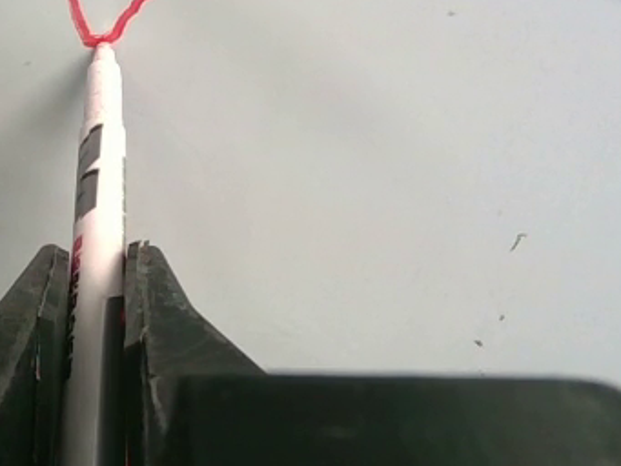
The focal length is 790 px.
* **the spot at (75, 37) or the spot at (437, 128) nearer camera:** the spot at (75, 37)
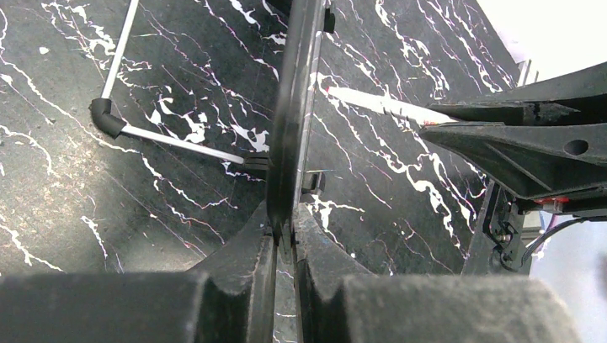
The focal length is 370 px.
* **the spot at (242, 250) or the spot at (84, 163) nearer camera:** the spot at (242, 250)
